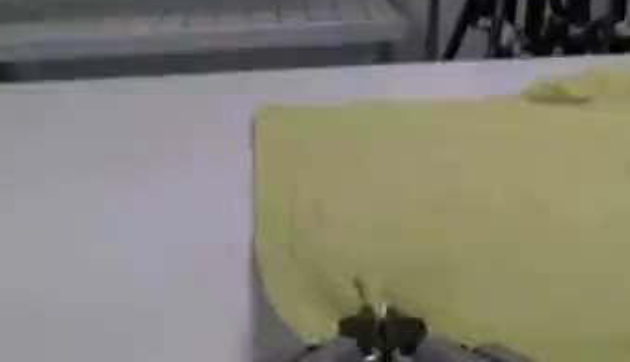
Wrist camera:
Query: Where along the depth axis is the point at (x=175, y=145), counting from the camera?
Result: about 53 cm
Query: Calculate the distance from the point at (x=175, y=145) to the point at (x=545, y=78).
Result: about 40 cm
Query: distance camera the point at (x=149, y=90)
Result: about 65 cm
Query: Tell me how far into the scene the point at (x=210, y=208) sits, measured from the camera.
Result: about 43 cm
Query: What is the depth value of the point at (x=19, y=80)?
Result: about 147 cm
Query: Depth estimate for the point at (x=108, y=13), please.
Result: about 123 cm
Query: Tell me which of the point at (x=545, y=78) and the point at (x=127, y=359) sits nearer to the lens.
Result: the point at (x=127, y=359)
